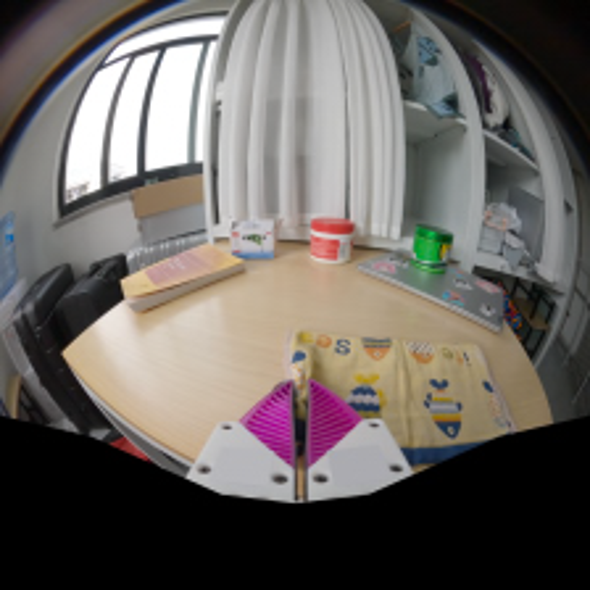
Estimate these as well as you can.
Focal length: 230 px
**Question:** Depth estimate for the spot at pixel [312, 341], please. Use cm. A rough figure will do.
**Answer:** Approximately 25 cm.

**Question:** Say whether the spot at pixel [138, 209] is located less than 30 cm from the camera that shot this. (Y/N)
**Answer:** N.

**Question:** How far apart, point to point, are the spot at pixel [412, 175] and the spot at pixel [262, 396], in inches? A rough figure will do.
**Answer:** approx 49 in

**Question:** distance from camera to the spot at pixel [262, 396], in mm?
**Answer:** It's about 196 mm away.

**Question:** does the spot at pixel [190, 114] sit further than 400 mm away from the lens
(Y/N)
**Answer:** Y.

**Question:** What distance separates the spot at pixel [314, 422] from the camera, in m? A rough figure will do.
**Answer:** 0.10 m or so.

